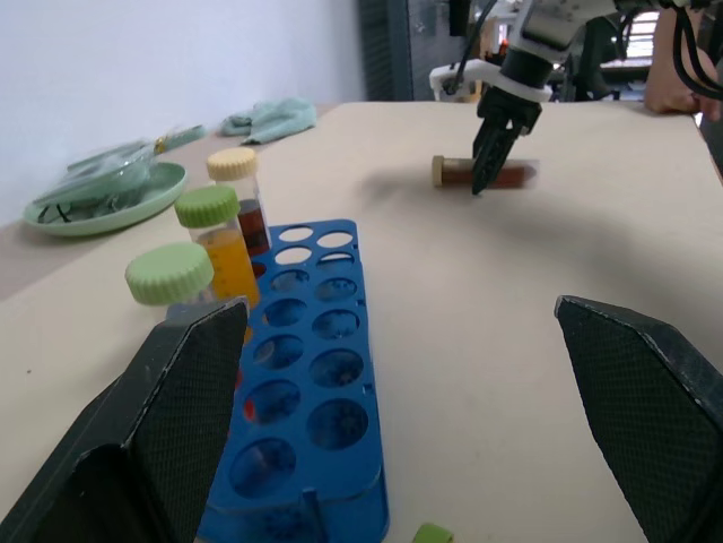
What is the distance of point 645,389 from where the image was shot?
7.1 centimetres

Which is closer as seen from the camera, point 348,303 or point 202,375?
point 202,375

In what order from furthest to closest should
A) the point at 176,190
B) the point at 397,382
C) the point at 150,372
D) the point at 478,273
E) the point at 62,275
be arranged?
the point at 176,190, the point at 62,275, the point at 478,273, the point at 397,382, the point at 150,372

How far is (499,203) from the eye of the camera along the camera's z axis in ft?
1.485

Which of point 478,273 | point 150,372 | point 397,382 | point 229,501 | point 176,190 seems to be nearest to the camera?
point 150,372

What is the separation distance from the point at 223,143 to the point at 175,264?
0.672 metres

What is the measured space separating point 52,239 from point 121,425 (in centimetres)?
58.2

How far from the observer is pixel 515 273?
346 millimetres

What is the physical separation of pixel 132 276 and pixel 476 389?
0.186m

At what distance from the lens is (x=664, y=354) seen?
0.067 meters

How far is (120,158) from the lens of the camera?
569mm

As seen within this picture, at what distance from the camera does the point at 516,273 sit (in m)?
0.345

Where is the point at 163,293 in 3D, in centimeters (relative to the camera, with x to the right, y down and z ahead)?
(-8.0, 0.8, 17.8)

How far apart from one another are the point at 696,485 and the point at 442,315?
9.96 inches

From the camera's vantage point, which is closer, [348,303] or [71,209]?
[348,303]

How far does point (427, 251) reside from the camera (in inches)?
15.28

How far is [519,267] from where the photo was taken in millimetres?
351

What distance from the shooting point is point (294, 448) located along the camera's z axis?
0.602ft

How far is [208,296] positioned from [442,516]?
141 mm

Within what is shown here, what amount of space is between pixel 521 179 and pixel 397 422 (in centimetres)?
33.8

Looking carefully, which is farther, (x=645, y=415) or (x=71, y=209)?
(x=71, y=209)

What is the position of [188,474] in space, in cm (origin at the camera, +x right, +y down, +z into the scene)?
(-2.7, 3.1, 6.9)

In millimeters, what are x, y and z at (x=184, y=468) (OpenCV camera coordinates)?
(-27, 30, 68)
